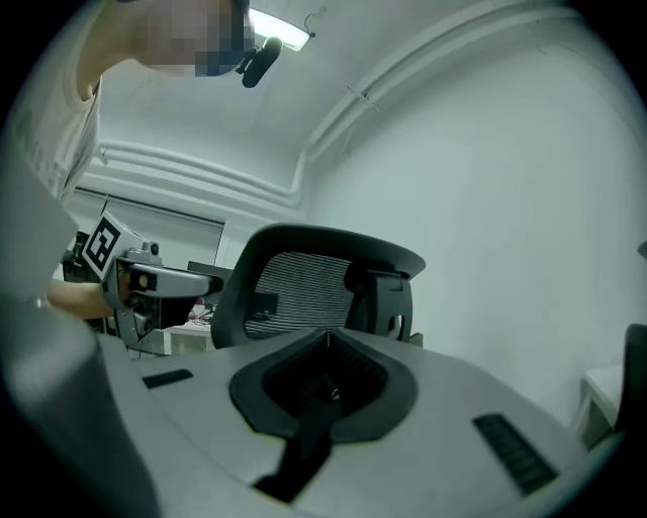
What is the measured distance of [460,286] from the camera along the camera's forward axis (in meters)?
0.588

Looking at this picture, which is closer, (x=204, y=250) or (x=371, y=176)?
(x=371, y=176)

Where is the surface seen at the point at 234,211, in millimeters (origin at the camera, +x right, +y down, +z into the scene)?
(-1140, -520, 1699)

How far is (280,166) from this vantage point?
82.79 inches

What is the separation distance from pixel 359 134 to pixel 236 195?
168.0 cm

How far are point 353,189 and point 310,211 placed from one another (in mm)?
813

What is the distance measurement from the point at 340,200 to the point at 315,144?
1.013m

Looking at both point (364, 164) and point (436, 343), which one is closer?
point (436, 343)

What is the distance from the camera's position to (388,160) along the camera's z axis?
3.752 feet

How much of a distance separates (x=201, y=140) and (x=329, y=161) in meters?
1.873

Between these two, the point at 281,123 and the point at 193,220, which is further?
the point at 281,123

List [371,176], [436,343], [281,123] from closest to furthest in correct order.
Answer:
[436,343] → [371,176] → [281,123]

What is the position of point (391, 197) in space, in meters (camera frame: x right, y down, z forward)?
(0.501, -0.423, 1.063)

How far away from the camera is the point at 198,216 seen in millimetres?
1586

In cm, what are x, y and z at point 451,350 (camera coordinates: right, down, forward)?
(60.6, 46.7, 53.4)

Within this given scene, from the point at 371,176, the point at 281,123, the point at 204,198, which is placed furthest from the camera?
the point at 281,123

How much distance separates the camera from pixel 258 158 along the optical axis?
1.924 m

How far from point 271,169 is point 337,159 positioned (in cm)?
97.3

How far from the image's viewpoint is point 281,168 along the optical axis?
211.5 centimetres

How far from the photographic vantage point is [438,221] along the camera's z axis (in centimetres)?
74.9

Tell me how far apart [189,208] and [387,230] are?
2.186 meters

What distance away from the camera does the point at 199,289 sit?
150 mm

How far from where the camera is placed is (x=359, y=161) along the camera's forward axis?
1.467 metres
